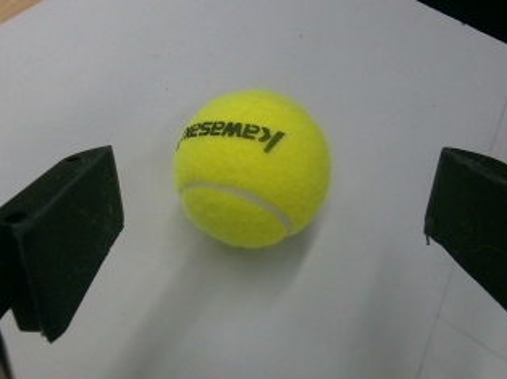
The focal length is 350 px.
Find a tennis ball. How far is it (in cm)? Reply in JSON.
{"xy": [252, 157], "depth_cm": 12.1}
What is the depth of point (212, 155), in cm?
12.4
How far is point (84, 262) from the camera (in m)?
0.079
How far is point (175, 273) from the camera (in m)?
0.159
